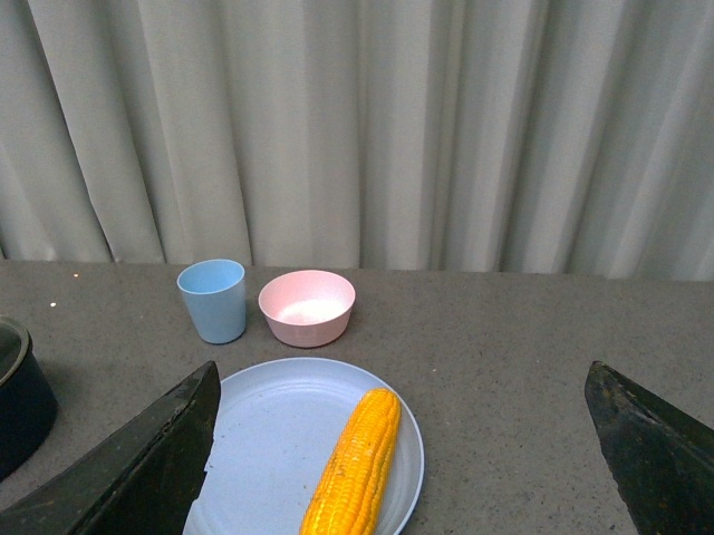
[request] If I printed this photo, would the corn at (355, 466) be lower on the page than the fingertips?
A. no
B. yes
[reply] B. yes
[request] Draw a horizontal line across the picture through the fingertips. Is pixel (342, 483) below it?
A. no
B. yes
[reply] B. yes
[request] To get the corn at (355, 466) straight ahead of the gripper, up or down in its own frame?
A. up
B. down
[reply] B. down
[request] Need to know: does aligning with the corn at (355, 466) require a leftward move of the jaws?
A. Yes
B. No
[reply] A. Yes
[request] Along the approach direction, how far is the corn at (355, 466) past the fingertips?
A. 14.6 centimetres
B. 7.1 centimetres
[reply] A. 14.6 centimetres
